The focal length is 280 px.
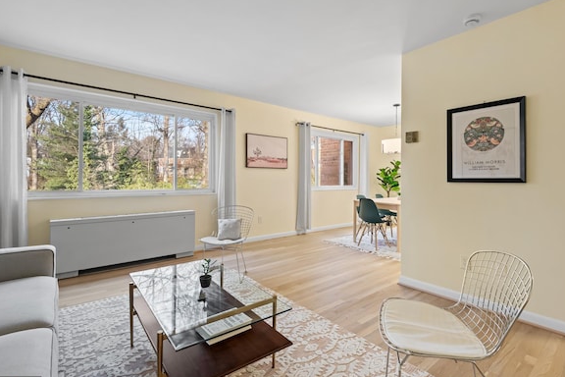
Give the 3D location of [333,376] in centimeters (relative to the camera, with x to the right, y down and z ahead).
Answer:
(30, 108, 162)

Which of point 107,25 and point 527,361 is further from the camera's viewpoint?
point 107,25

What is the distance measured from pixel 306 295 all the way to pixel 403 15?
262 cm

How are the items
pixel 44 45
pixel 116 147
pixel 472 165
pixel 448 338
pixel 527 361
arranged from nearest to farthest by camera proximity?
pixel 448 338 < pixel 527 361 < pixel 472 165 < pixel 44 45 < pixel 116 147

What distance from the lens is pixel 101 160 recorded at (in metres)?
3.65

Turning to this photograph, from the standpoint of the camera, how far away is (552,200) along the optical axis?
6.91 feet

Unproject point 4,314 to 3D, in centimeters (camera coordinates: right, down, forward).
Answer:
(-141, 64, 147)

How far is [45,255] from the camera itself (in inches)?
81.1

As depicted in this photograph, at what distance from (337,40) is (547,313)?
2909 millimetres

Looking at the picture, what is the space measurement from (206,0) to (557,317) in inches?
141

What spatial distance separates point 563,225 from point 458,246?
2.50 feet

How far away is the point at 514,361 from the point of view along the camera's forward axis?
1.73 metres

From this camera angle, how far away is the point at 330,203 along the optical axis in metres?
6.34

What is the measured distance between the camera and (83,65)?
340 centimetres

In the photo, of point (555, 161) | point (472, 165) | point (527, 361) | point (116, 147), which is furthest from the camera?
point (116, 147)

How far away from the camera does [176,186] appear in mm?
4247

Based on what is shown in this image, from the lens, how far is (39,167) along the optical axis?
328 centimetres

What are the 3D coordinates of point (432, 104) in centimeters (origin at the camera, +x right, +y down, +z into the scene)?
(148, -83, 279)

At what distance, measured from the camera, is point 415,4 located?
2.19 m

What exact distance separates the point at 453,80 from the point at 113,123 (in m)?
3.96

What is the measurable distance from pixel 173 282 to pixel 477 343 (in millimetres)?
1834

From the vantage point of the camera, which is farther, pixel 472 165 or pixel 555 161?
pixel 472 165
